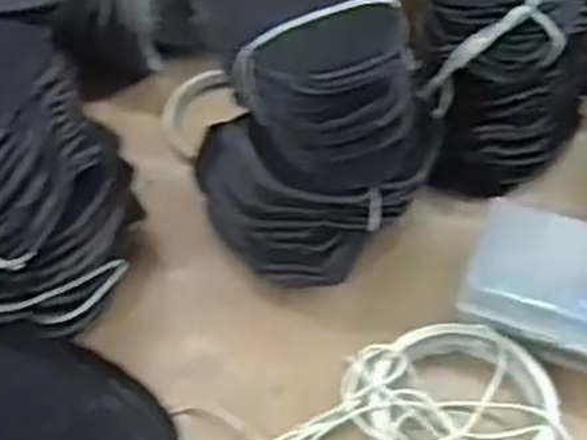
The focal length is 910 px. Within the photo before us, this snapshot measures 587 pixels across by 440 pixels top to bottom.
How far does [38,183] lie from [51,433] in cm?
11.3

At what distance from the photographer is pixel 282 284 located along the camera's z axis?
0.501m

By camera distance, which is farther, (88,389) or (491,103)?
(491,103)

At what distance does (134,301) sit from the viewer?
499mm

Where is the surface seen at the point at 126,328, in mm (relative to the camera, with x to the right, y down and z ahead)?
(-89, 57, 485)

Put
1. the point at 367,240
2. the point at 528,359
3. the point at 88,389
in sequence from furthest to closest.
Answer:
the point at 367,240, the point at 528,359, the point at 88,389

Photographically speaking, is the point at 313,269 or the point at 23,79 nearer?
the point at 23,79

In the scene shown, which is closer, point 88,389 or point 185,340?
point 88,389

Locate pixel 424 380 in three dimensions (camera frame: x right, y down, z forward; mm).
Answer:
(67, 81, 466)

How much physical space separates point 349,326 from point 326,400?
0.046 metres

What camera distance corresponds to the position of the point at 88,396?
0.397 meters

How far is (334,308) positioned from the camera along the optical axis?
1.636 ft

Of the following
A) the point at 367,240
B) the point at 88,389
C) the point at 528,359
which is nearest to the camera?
the point at 88,389

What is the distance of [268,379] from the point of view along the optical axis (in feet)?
1.549

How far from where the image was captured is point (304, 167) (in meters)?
0.476

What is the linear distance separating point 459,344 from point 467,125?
0.131 metres

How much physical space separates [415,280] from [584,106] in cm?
16.9

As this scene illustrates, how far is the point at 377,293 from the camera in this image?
50.8 cm

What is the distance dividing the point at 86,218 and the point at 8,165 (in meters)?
0.061

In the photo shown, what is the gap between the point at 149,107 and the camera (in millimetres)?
585

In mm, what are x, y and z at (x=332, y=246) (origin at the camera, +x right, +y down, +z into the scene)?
(21, 14, 492)

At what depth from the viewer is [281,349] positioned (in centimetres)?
48.2

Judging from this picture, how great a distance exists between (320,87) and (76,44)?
0.204 metres
